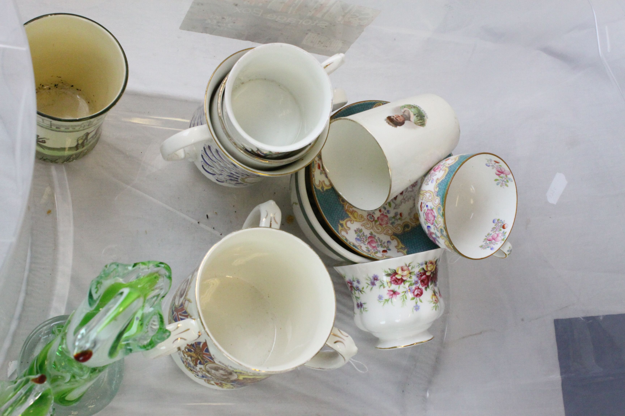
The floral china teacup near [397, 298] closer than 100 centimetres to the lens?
yes
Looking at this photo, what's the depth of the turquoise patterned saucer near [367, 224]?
about 60.4 centimetres
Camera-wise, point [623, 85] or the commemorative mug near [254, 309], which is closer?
the commemorative mug near [254, 309]
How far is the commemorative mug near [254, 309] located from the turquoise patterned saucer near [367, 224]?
about 11.5 centimetres
